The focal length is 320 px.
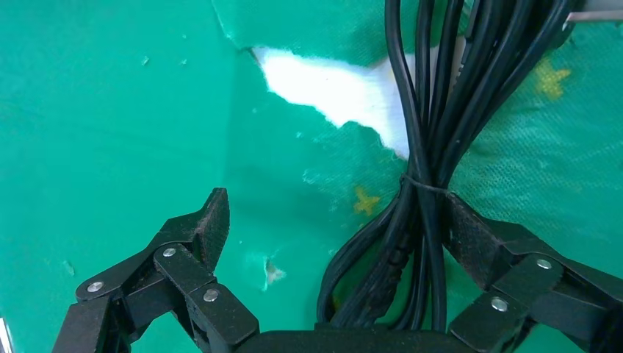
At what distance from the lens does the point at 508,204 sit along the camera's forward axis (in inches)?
5.78

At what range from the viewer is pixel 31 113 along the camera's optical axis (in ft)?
0.83

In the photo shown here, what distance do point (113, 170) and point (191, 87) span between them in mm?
92

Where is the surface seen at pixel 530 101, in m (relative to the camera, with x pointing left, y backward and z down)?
(-0.095, -0.137, -0.034)

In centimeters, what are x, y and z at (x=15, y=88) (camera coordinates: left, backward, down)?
(24.0, -25.6, -7.4)

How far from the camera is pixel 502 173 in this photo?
5.74 inches

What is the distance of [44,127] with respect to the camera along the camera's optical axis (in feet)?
0.82

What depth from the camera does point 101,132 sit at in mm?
231

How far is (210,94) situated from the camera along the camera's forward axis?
0.637ft

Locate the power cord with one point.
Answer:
(427, 148)

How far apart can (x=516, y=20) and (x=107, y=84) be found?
0.24 metres

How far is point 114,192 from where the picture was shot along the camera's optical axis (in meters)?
0.23

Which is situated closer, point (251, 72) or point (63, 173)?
point (251, 72)

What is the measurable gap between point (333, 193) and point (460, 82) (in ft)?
0.27

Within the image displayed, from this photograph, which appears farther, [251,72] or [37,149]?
[37,149]

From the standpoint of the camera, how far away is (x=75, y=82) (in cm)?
23.3

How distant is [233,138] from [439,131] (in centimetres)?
11.8

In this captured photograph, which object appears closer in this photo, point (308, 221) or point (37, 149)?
point (308, 221)
